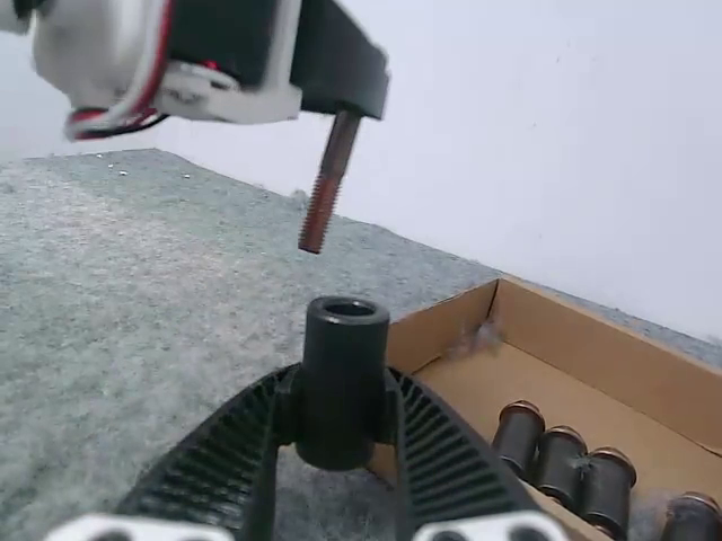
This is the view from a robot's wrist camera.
Does the spot at pixel (671, 168) fall at a range of less than 20 centimetres from the camera? Yes or no? No.
How far back from the lens is the black sleeve seen at (341, 378) (cm)? Round it. Write numbers in words. Eleven centimetres.
What's the range from the camera to the bolt shank seen at (328, 186) (cm)? Round it. Write numbers in words. Sixteen centimetres.
Check: the spot at pixel (706, 268) nearer than 20 centimetres to camera? Yes or no? No.
Verify: the spot at pixel (266, 19) has smaller depth from the camera than the spot at pixel (29, 215). Yes or no? Yes.
Is the spot at pixel (443, 356) nearer to the point the photo was taken from than the spot at pixel (350, 304)? Yes or no? No.
From this vantage point, how far off is the spot at pixel (484, 170) (cm)? Round it. Write numbers in words. Forty-five centimetres.
